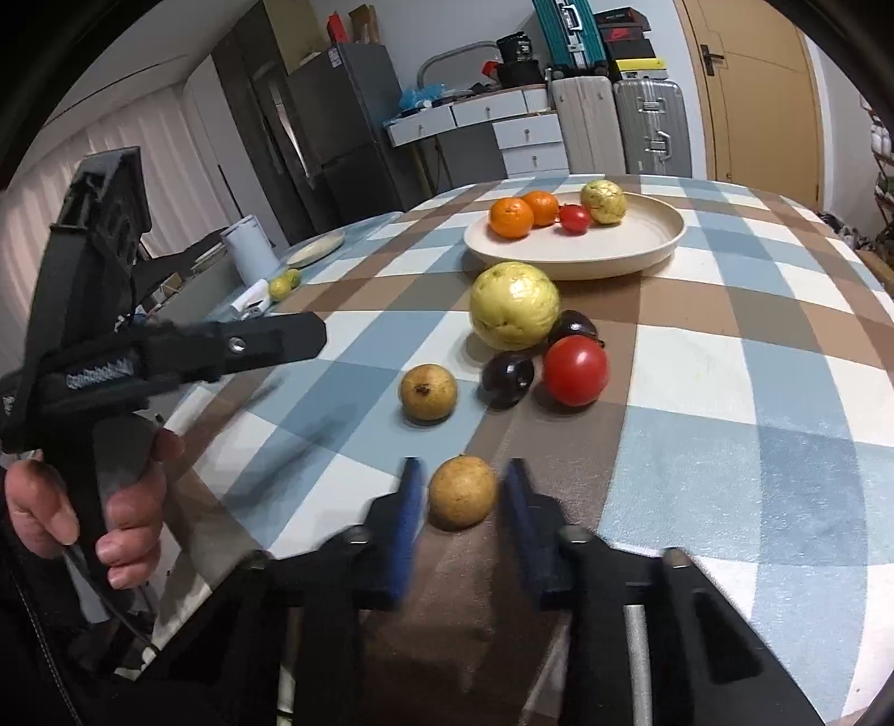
Someone behind the camera is looking at the small brown fruit near [426, 386]. Which way should they turn their head to see the large tomato near [575, 364], left or right?

right

Put a dot at the midpoint of the small brown fruit near [426, 386] and the large tomato near [575, 364]: is the small brown fruit near [426, 386] to the dot's left or right?

left

